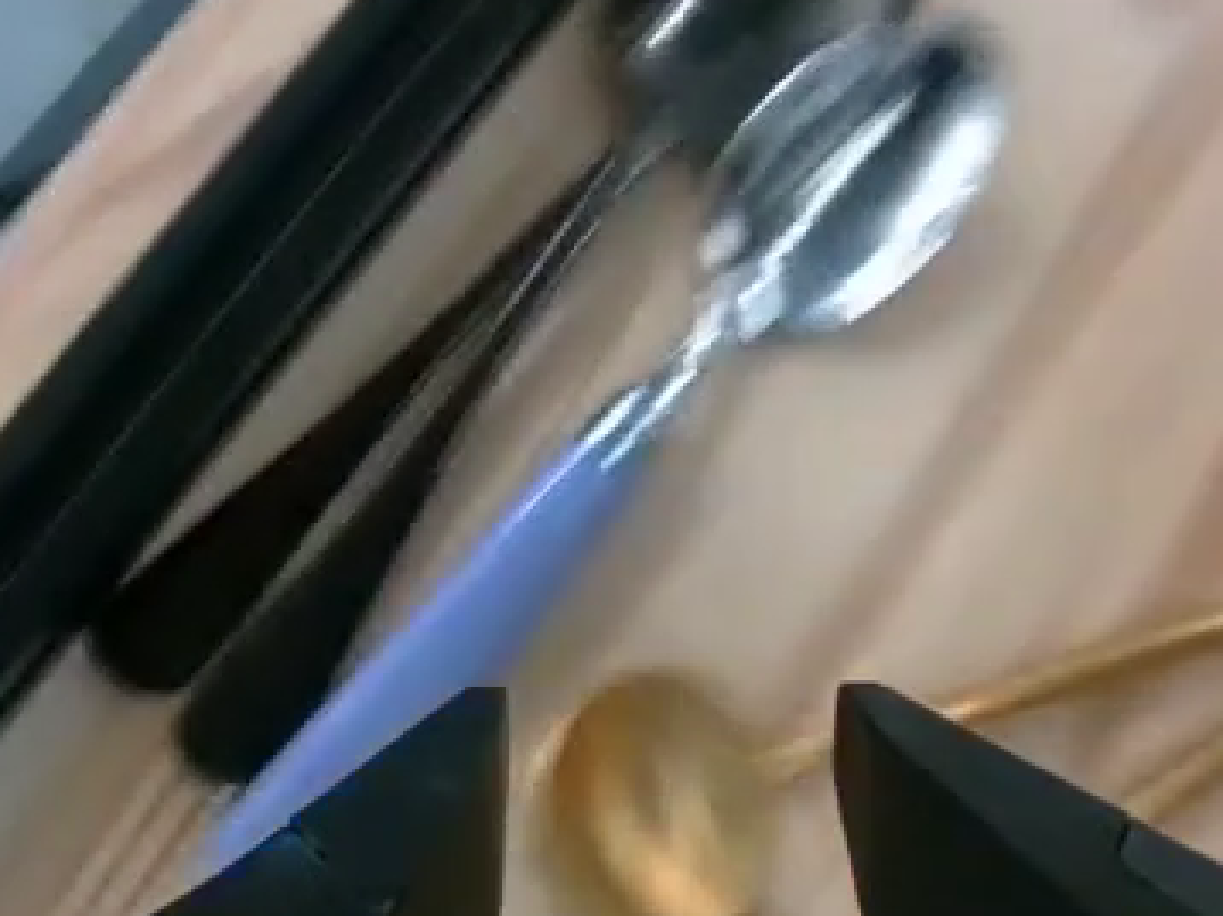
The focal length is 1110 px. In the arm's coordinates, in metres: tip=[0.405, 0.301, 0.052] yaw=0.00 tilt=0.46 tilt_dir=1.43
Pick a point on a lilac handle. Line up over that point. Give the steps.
Lilac handle: at (456, 644)
Spot straight below the gripper: (629, 714)
Error right in the image ≈ -0.024 m
Error up in the image ≈ 0.010 m
Image right, in the arm's axes = (cos(yaw), sin(yaw)) = (cos(0.00), sin(0.00)) = (1.000, 0.000)
Image up, in the arm's axes = (-sin(yaw), cos(yaw)) = (0.000, 1.000)
Move = error right × image right + error up × image up = -0.024 × (1.000, 0.000) + 0.010 × (0.000, 1.000) = (-0.024, 0.010) m
New position = tip + move = (0.405, 0.301) + (-0.024, 0.010) = (0.381, 0.311) m
Length of the move = √((-0.024)² + 0.010²) = 0.026 m
Lined up already (within 0.02 m)? 0.026 ≥ 0.02, so no
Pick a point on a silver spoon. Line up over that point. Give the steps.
Silver spoon: at (859, 158)
Spot straight below the gripper: (629, 714)
Error right in the image ≈ 0.035 m
Error up in the image ≈ 0.081 m
Image right, in the arm's axes = (cos(yaw), sin(yaw)) = (cos(0.00), sin(0.00)) = (1.000, 0.000)
Image up, in the arm's axes = (-sin(yaw), cos(yaw)) = (0.000, 1.000)
Move = error right × image right + error up × image up = 0.035 × (1.000, 0.000) + 0.081 × (0.000, 1.000) = (0.035, 0.081) m
New position = tip + move = (0.405, 0.301) + (0.035, 0.081) = (0.440, 0.382) m
Length of the move = √(0.035² + 0.081²) = 0.088 m
Lined up already (within 0.02 m)? 0.088 ≥ 0.02, so no
